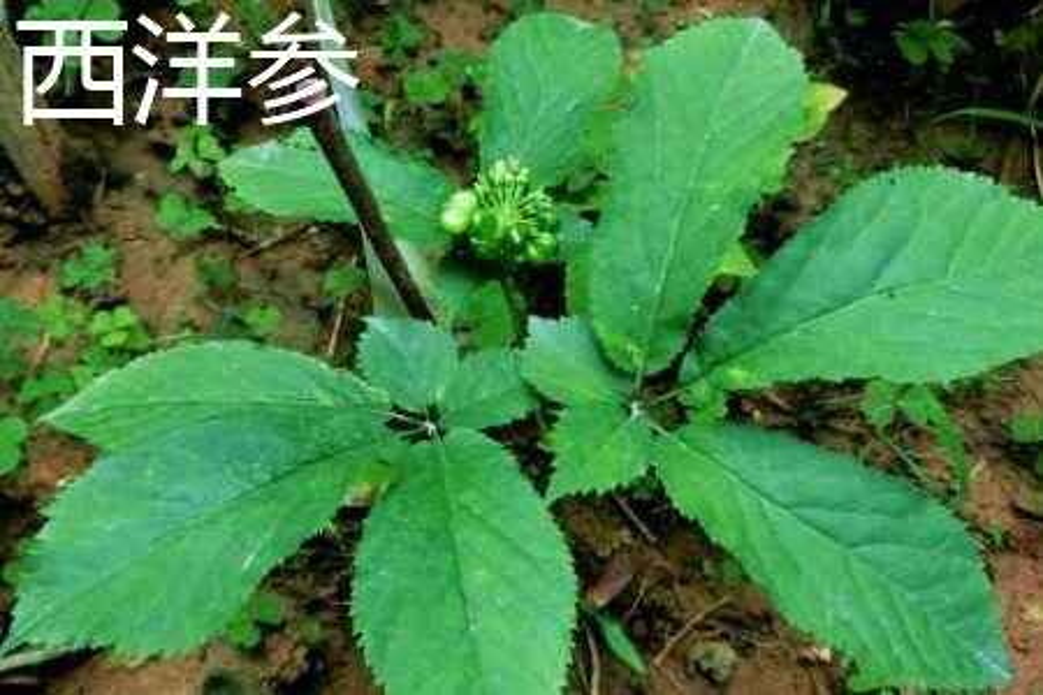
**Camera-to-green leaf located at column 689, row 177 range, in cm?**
The green leaf located at column 689, row 177 sits about 47.6 cm away.

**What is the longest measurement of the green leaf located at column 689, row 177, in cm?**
I'd say 10.8 cm.

